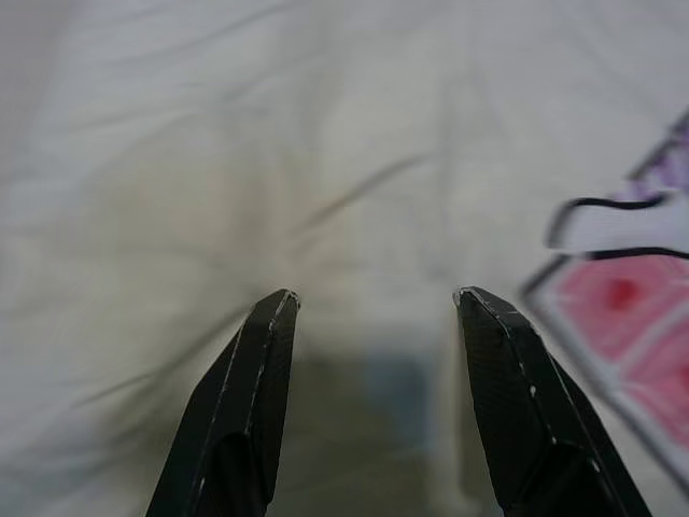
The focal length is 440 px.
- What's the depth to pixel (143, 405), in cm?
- Roughly 9.6 centimetres.
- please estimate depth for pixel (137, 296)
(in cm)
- 10.1 centimetres or so.
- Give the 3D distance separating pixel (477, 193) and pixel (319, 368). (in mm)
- About 64 millimetres apart.
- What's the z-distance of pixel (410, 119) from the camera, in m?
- Roughly 0.129 metres from the viewpoint.
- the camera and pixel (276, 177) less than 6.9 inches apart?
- Yep.
